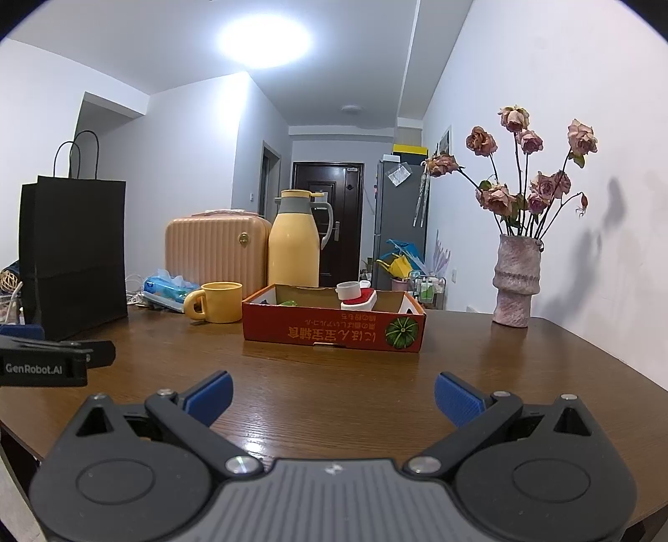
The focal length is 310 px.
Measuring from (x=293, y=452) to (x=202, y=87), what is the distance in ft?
12.368

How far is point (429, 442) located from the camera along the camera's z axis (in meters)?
0.288

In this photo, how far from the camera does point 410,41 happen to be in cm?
186.7

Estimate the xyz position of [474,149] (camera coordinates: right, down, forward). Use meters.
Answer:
(0.321, -0.352, 0.606)

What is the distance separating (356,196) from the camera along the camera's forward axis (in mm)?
4803

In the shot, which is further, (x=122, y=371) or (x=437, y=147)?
(x=437, y=147)

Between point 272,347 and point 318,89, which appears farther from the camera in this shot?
point 318,89

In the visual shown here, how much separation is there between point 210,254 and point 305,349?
0.432 metres

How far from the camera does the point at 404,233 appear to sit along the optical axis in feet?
10.597

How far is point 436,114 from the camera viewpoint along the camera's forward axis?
2601mm

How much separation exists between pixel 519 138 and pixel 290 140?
16.000 feet

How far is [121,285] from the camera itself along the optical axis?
608mm

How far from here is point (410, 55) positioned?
78.97 inches

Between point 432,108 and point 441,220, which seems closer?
point 441,220

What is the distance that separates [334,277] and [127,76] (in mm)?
4250

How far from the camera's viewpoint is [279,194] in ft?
14.424

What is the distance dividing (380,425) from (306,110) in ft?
14.833

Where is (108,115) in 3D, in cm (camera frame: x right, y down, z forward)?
(-306.8, -251.9, 278.0)

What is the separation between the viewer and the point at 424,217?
3166mm

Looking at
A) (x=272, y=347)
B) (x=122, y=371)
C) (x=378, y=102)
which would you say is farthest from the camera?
(x=378, y=102)

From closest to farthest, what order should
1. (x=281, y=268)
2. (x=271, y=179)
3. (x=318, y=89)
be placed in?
1. (x=281, y=268)
2. (x=318, y=89)
3. (x=271, y=179)

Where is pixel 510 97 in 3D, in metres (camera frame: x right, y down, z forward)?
(0.801, -0.930, 1.019)

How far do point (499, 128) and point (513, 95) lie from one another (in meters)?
0.224
